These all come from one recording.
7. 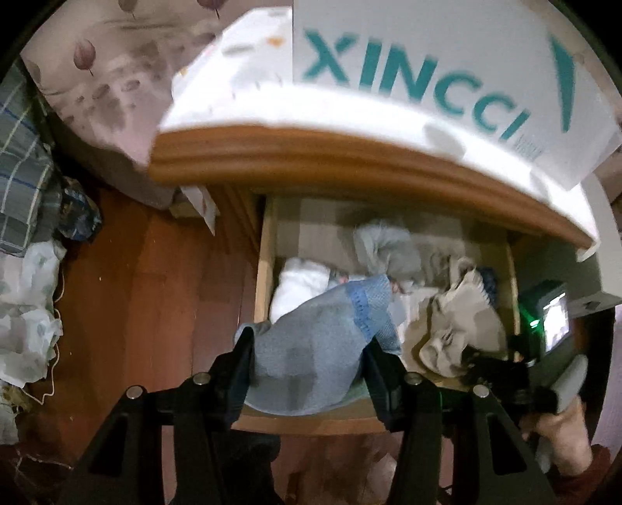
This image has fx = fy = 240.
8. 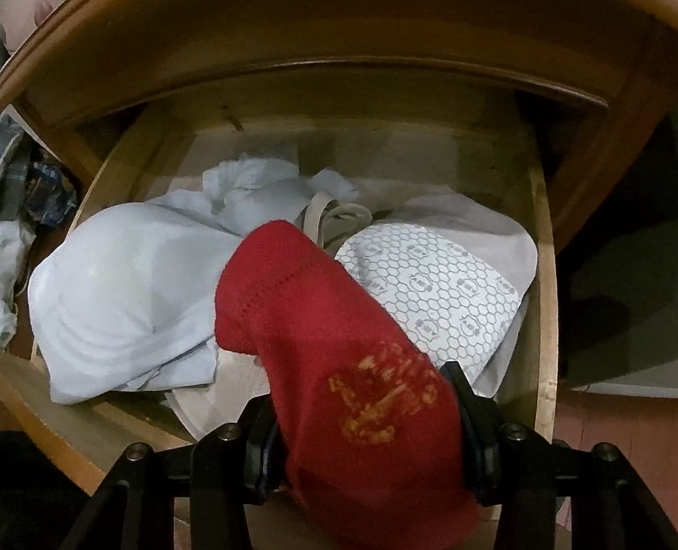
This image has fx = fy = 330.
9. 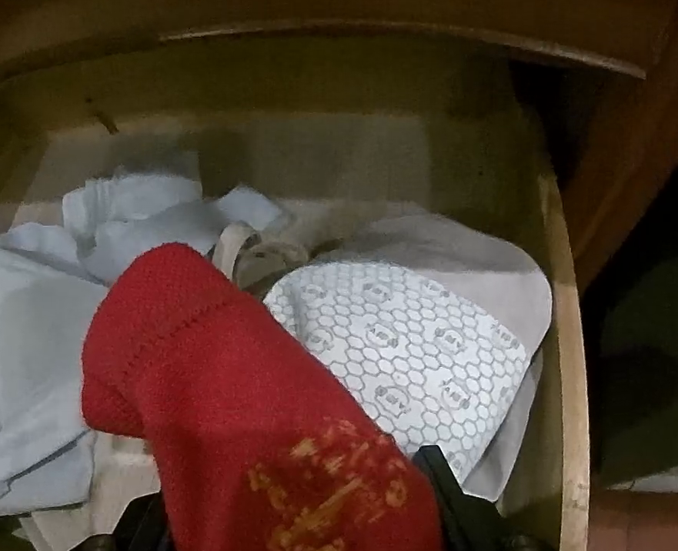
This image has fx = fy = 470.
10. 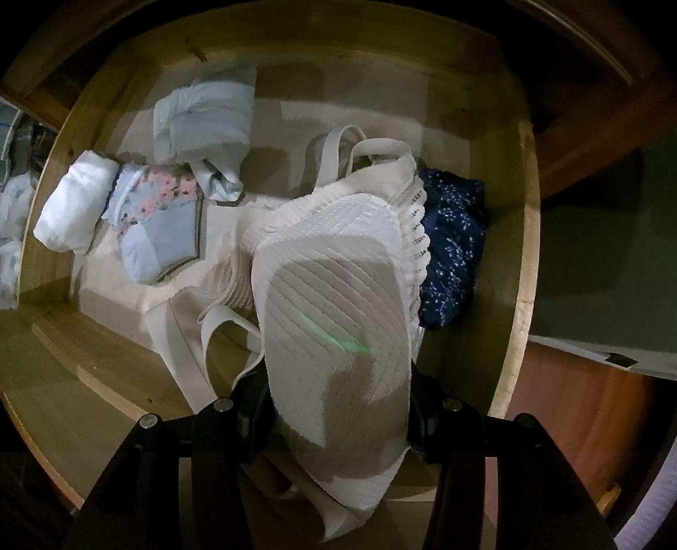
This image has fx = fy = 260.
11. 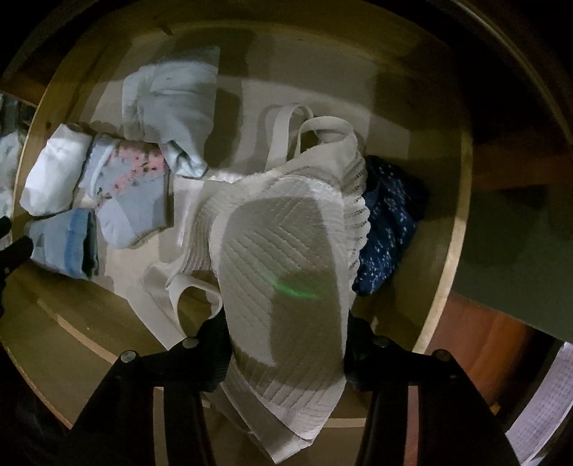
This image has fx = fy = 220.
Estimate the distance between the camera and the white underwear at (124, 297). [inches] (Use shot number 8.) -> roughly 6.3in
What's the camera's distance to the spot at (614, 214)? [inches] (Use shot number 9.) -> roughly 6.9in
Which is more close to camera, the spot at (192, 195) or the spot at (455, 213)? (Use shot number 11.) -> the spot at (455, 213)
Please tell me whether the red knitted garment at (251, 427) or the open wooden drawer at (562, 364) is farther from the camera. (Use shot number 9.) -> the open wooden drawer
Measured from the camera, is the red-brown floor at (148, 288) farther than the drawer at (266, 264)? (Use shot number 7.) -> yes
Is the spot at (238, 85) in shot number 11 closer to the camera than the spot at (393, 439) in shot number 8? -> no
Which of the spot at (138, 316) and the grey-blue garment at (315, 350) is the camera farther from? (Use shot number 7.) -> the spot at (138, 316)
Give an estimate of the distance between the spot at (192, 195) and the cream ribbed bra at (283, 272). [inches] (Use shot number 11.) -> roughly 4.3in
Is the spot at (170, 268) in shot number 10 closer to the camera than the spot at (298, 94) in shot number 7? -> no
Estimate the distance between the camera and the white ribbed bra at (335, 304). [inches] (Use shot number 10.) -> roughly 3.2in
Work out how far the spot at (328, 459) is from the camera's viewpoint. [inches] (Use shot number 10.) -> roughly 2.8in
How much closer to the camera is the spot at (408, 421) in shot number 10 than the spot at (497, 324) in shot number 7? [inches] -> 6.0in
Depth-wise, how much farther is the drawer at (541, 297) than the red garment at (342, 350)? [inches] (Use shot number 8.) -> roughly 1.8in
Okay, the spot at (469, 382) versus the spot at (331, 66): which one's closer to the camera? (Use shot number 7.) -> the spot at (331, 66)
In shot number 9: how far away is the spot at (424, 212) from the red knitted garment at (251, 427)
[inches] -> roughly 7.7in
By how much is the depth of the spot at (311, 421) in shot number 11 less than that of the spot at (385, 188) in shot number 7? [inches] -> 2.0in
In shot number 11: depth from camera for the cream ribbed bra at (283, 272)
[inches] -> roughly 3.2in
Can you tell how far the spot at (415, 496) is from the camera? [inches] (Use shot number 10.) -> roughly 3.1in
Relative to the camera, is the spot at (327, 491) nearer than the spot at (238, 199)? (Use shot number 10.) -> yes
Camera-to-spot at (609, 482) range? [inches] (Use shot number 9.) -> roughly 12.6in
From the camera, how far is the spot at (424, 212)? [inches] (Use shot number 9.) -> roughly 10.2in
